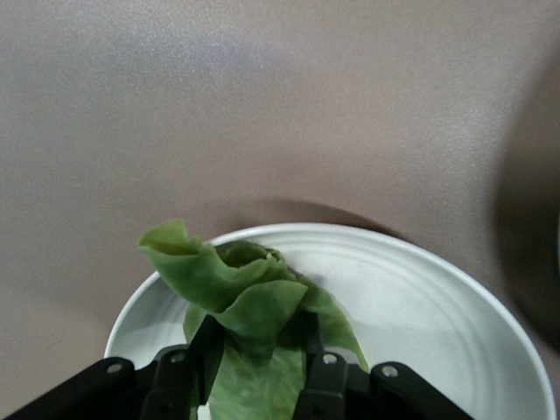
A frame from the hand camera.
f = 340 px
Q: Which of the crumpled green lettuce at (235,297) and the beige plate at (419,305) is at the front, depth-wise?
A: crumpled green lettuce
Q: Which of the spot at (126,211) and the spot at (388,115) is at the front, depth-wise?
A: spot at (388,115)
Q: Which of the spot at (298,40) and the spot at (31,303) is at the front, depth-wise?
A: spot at (298,40)
Q: Which of the spot at (511,308) and the spot at (204,366) is at the front, depth-wise?
A: spot at (204,366)
Q: What's the range from the camera to the spot at (411,199), in cm?
A: 14.0
Q: Checking: how far is the beige plate at (419,305) from the crumpled green lettuce at (235,297), in cm?
A: 7.9
